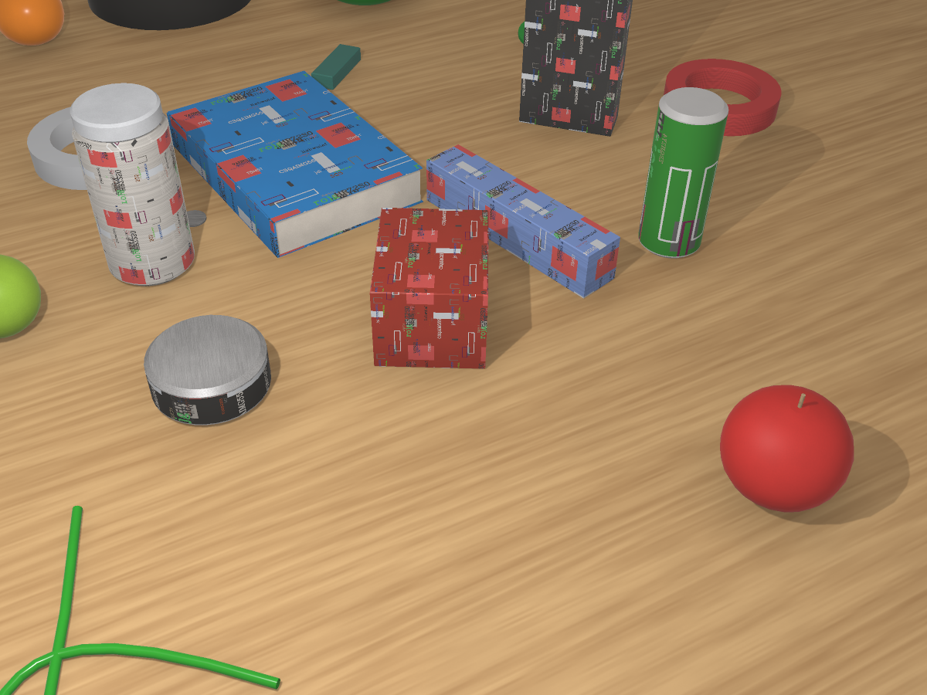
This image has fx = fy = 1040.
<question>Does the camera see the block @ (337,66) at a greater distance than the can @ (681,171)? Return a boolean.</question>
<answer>True</answer>
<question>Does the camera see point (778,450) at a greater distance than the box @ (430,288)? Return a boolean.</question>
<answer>False</answer>
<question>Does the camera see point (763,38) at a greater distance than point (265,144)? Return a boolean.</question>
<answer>True</answer>
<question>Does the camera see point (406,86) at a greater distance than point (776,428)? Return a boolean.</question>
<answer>True</answer>
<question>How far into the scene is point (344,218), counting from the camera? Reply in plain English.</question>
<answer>Point (344,218) sits about 34.8 inches away.</answer>
